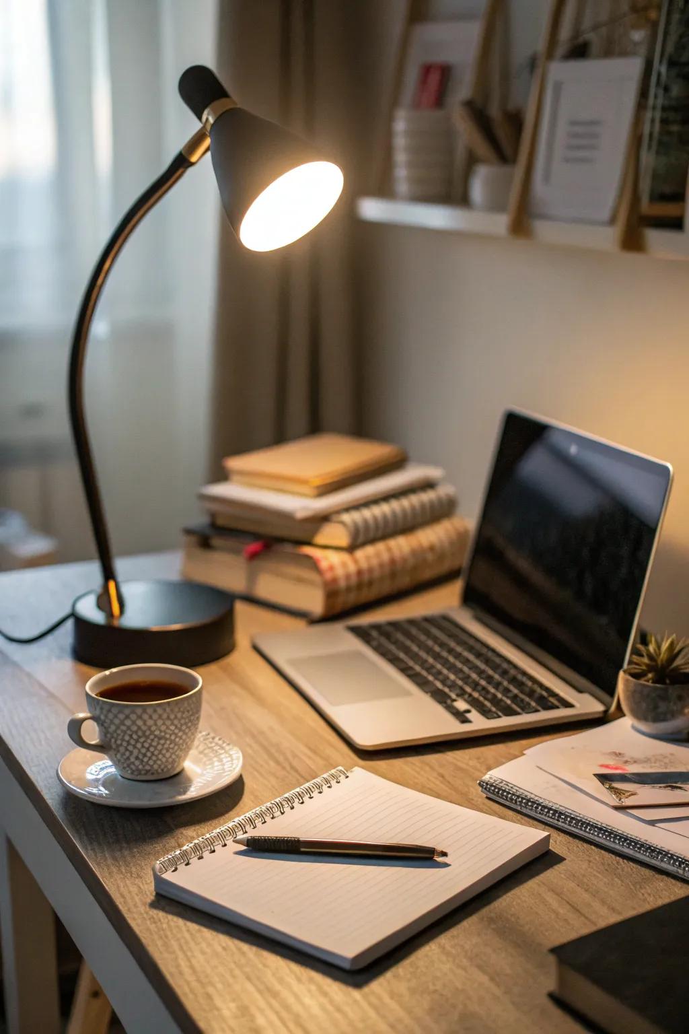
### The laptop — depth? Tell me briefly.
Somewhere near 1.45m.

### I need to know: is the surface at [631, 348] nearer the camera than the surface at [574, 784] is?
no

### When you look at this photo, can you tell me which of the two, the ballpoint pen or the hardcover book at [322, 567], is positioned farther away from the camera that took it? Tell me briefly.
That's the hardcover book.

### Work out how far the laptop keyboard is from the camera's viewpoint. Tell me briefly.
That's 1.38m.

